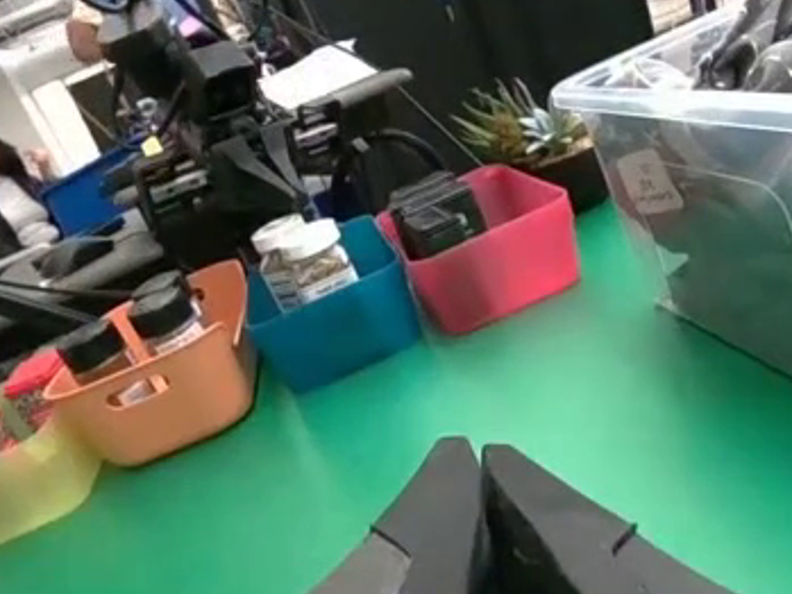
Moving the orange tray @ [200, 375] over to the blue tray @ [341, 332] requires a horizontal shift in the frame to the right.
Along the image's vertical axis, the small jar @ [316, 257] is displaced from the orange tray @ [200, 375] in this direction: up.
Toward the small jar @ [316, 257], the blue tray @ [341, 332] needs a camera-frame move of 17 millimetres to the left, 55 millimetres up and 14 millimetres back.
